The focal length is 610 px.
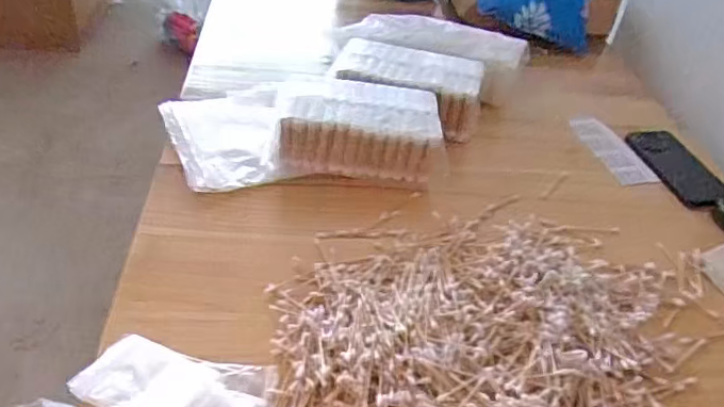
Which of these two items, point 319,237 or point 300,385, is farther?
point 319,237

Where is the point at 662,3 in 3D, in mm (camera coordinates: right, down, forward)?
(465, -309, 940)

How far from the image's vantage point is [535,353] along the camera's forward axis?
52.5cm

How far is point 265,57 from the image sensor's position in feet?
3.16

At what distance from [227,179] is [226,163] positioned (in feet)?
0.11

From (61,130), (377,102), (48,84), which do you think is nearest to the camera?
(377,102)

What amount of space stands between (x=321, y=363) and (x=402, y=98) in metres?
0.37

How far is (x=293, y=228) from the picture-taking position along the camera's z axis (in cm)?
66.5

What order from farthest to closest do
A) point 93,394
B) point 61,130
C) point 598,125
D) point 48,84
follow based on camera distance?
point 48,84
point 61,130
point 598,125
point 93,394

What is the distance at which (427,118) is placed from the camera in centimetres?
71.8

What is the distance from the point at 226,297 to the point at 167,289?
5.6 cm

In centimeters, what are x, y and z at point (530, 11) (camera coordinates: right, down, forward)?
(28.5, -32.4, 102.7)

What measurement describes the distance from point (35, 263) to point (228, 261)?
0.83 meters

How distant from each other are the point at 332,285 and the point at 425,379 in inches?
5.51

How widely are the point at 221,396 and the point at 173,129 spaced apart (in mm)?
382

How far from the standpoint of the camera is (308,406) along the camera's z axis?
0.49 meters

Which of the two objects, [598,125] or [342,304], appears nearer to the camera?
[342,304]

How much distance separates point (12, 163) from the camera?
1.51 m

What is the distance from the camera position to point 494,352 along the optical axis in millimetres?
542

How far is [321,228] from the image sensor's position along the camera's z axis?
669 mm

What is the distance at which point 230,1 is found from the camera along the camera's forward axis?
3.666 ft

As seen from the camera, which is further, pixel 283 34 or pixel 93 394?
pixel 283 34

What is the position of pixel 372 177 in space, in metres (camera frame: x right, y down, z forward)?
(0.012, -0.032, 0.740)
